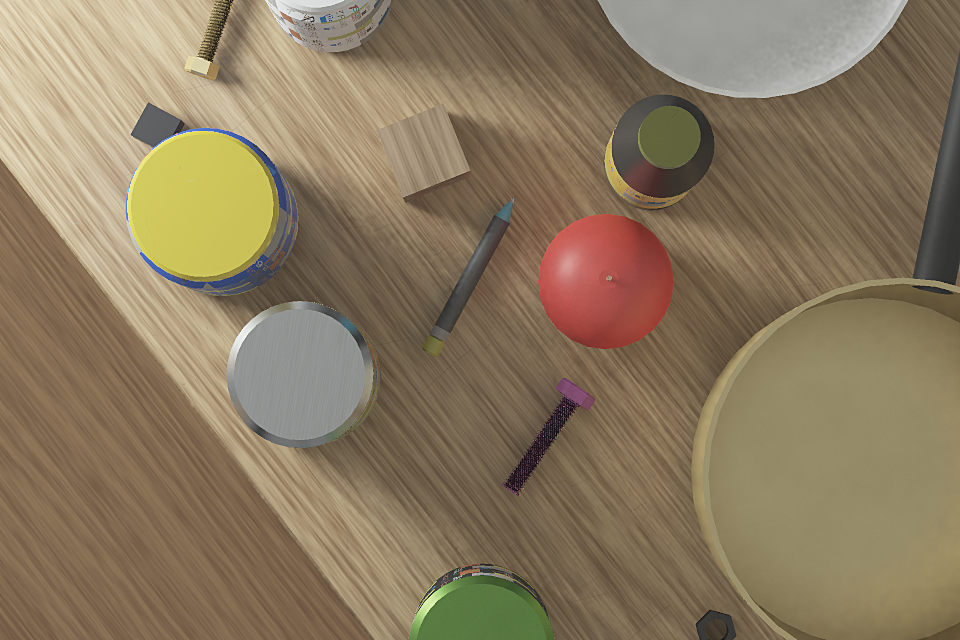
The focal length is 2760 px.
straight-line distance pixel [291, 308] to the cube at [156, 126] - 0.16 m
straight-line distance the can at [303, 375] to the pen at [468, 280] - 0.14 m
straight-line distance the block at [424, 153] to pixel [482, 88] - 0.06 m
